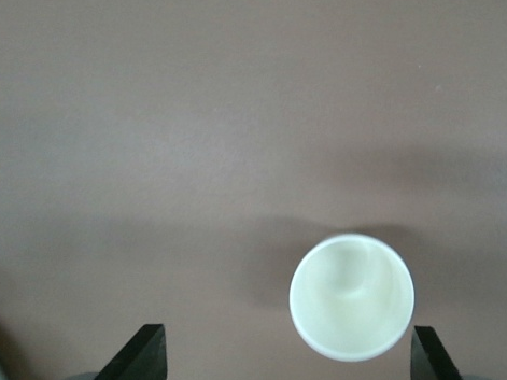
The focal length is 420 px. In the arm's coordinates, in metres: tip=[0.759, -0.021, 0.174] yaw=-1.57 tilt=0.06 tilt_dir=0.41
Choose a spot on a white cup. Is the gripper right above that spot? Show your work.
White cup: at (351, 297)
Where the gripper would land: (302, 283)
Error right in the image ≈ 0.035 m
Error up in the image ≈ -0.030 m
Image right, in the arm's axes = (cos(yaw), sin(yaw)) = (cos(-1.57), sin(-1.57)) = (0.001, -1.000)
Image up, in the arm's axes = (-sin(yaw), cos(yaw)) = (1.000, 0.001)
Move = error right × image right + error up × image up = 0.035 × (0.001, -1.000) + (-0.030) × (1.000, 0.001) = (-0.030, -0.035) m
Target = tip + move = (0.759, -0.021) + (-0.030, -0.035) = (0.729, -0.056) m
Length of the move = √((-0.030)² + (-0.035)²) = 0.046 m
Lined up (within 0.02 m)? 0.046 ≥ 0.02, so no
